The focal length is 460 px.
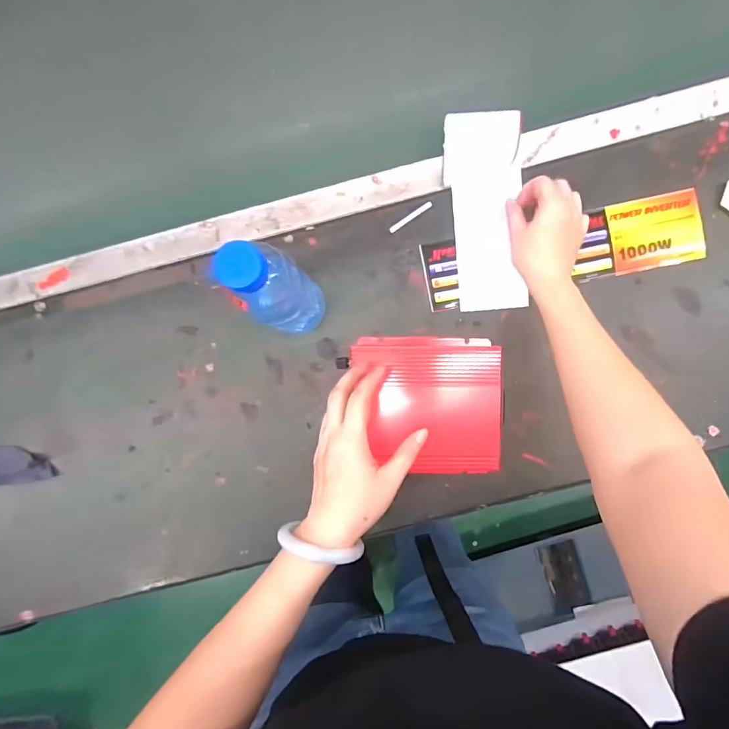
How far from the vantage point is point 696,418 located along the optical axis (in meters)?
0.537

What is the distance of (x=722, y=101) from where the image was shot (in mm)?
541

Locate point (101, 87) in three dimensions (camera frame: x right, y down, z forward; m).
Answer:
(-0.410, -0.431, 0.799)

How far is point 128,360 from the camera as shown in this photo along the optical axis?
0.613 m

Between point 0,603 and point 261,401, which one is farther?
point 0,603

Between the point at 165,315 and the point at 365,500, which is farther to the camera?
the point at 165,315

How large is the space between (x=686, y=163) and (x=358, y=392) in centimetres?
49.1

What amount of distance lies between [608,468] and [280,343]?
39.9 centimetres

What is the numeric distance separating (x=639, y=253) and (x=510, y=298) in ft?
0.535

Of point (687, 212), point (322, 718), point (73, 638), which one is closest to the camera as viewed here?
point (322, 718)

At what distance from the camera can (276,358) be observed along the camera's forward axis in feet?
1.938

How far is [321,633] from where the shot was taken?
21.82 inches

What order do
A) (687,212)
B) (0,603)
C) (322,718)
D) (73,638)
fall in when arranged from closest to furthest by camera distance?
1. (322,718)
2. (687,212)
3. (0,603)
4. (73,638)

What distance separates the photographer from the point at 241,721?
0.309 meters

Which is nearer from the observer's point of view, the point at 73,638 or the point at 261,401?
the point at 261,401

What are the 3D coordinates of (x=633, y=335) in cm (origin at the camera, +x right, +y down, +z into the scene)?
(33.3, -3.5, 54.8)

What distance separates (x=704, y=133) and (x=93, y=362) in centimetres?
79.7

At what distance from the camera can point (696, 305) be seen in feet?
1.762

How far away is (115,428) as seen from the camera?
24.28 inches

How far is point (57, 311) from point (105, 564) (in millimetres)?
330

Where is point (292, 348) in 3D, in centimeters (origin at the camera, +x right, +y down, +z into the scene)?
(-8.8, -1.8, 59.2)

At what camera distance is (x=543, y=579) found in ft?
3.759

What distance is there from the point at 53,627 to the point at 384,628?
1.200 m
